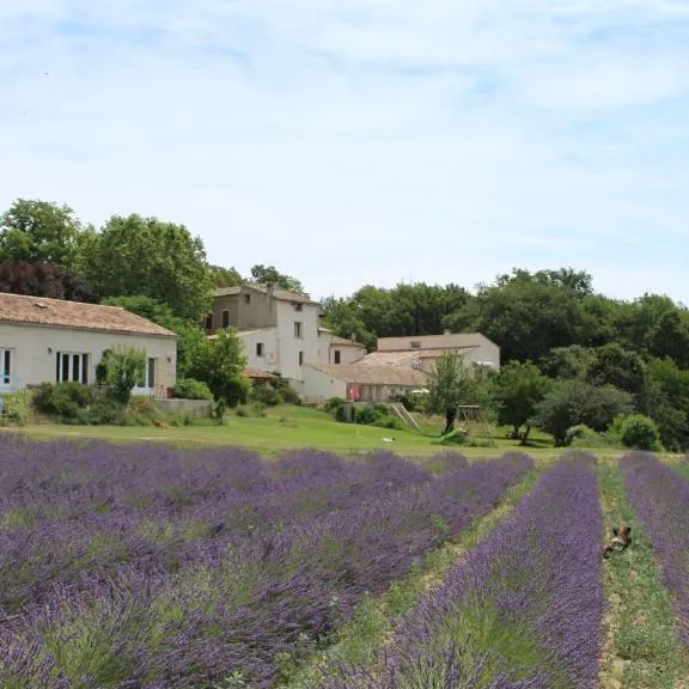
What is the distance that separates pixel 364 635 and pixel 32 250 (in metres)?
53.2

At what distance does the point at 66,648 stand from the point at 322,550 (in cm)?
318

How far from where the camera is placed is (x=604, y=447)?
3651 centimetres

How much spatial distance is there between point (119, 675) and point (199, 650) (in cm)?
60

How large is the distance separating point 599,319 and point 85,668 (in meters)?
77.9

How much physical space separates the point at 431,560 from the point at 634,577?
6.59 ft

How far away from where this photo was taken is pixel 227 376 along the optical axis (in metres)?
41.3

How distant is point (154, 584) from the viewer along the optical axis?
562 centimetres

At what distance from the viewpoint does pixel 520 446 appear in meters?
40.1

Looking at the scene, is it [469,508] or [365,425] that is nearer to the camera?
[469,508]

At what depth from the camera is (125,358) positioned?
3253 cm

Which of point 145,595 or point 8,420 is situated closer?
point 145,595

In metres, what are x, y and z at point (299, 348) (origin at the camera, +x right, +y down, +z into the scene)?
(-2.80, 0.26, 58.33)

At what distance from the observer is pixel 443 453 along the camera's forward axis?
21.7m

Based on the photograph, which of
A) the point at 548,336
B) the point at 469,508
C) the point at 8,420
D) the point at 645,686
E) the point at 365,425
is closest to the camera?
the point at 645,686

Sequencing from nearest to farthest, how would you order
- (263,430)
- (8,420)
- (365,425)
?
(8,420) < (263,430) < (365,425)

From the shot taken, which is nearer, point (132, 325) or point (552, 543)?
point (552, 543)

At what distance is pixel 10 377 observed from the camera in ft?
105

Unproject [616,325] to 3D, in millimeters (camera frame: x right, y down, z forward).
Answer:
(22405, -1525, 76984)

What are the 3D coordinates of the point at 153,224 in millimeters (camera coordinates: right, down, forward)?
(-10594, -6674, 51757)

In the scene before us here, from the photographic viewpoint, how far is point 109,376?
32.5 m

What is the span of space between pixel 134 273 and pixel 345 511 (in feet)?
142

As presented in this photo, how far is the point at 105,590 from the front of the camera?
5.54m
